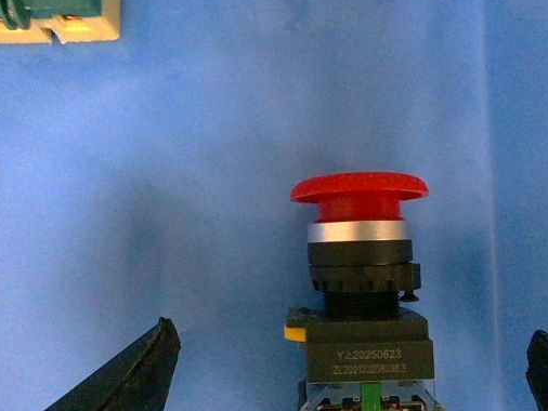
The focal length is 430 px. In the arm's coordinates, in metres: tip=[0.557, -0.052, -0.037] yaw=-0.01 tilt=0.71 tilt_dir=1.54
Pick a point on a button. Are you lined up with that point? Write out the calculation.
Button: at (360, 327)
Going straight down, the gripper lands at: (342, 325)
Offset right in the image ~ 0.004 m
Offset up in the image ~ -0.001 m
Image right, in the arm's axes = (cos(yaw), sin(yaw)) = (cos(-0.01), sin(-0.01)) = (1.000, -0.010)
Image up, in the arm's axes = (-sin(yaw), cos(yaw)) = (0.010, 1.000)
Move = offset right * image right + offset up * image up = 0.004 * (1.000, -0.010) + (-0.001) * (0.010, 1.000) = (0.004, -0.001) m
Target = tip + move = (0.557, -0.052) + (0.004, -0.001) = (0.561, -0.053) m
Length of the move = sqrt(0.004**2 + (-0.001)**2) = 0.004 m
Lined up (within 0.02 m)? 0.004 < 0.02, so yes
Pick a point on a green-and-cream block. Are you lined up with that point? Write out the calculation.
Green-and-cream block: at (37, 2)
Going straight down, the gripper lands at: (342, 325)
Offset right in the image ~ -0.089 m
Offset up in the image ~ 0.089 m
Image right, in the arm's axes = (cos(yaw), sin(yaw)) = (cos(-0.01), sin(-0.01)) = (1.000, -0.010)
Image up, in the arm's axes = (-sin(yaw), cos(yaw)) = (0.010, 1.000)
Move = offset right * image right + offset up * image up = -0.089 * (1.000, -0.010) + 0.089 * (0.010, 1.000) = (-0.088, 0.090) m
Target = tip + move = (0.557, -0.052) + (-0.088, 0.090) = (0.469, 0.038) m
Length of the move = sqrt((-0.088)**2 + 0.090**2) = 0.126 m
Lined up (within 0.02 m)? 0.126 >= 0.02, so no
